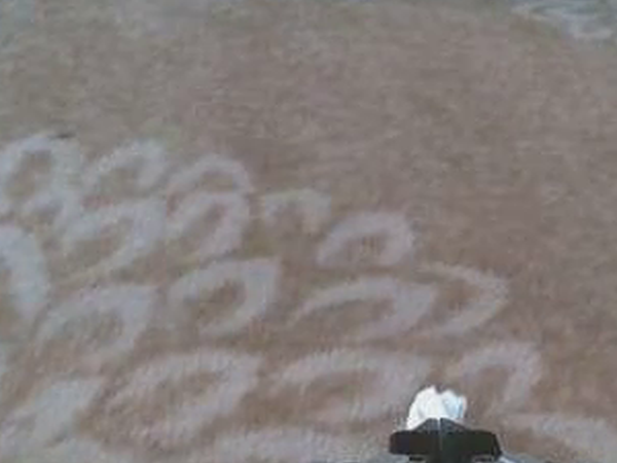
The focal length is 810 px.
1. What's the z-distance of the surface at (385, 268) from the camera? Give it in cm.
It's about 35.0 cm away.
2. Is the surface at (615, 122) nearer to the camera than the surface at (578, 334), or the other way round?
The surface at (578, 334) is closest.
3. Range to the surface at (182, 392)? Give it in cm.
It's roughly 28.2 cm from the lens.
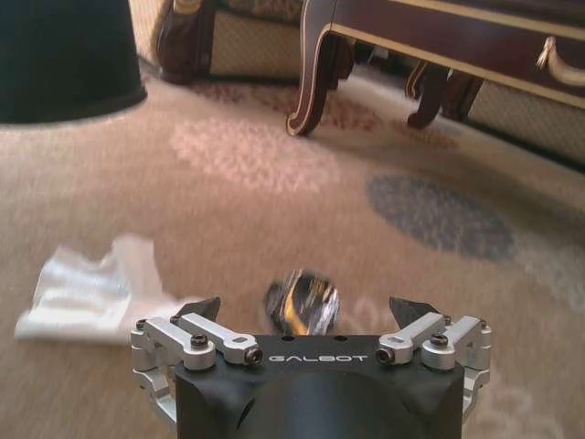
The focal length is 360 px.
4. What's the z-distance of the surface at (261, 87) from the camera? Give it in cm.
It's about 153.7 cm away.
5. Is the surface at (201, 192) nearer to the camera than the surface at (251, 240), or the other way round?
The surface at (251, 240) is closest.
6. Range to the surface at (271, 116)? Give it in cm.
It's roughly 122.0 cm from the lens.
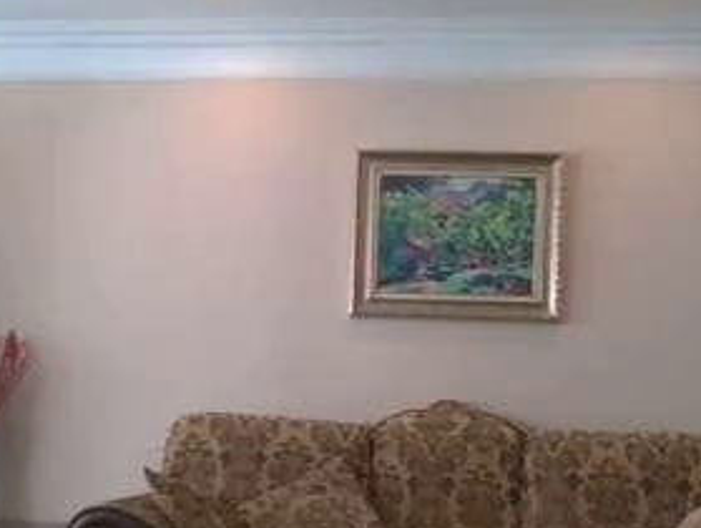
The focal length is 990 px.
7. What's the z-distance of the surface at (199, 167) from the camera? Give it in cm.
It's about 398.5 cm away.
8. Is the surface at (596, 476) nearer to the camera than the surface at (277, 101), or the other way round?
The surface at (596, 476) is closest.
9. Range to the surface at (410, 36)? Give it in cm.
It's roughly 397.6 cm from the lens.
